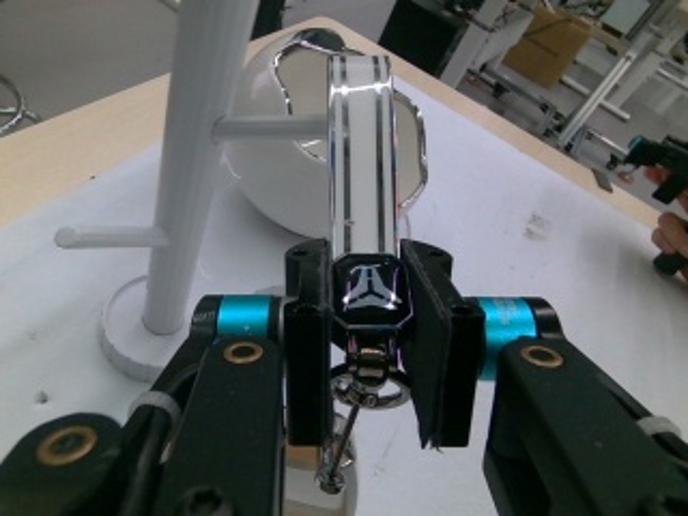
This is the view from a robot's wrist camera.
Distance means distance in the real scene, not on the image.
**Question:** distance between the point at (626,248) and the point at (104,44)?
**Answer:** 162.5 cm

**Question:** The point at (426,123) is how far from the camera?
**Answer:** 52.2 cm

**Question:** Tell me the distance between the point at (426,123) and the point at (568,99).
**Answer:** 270.5 cm

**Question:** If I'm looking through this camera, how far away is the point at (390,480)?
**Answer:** 23.7 cm

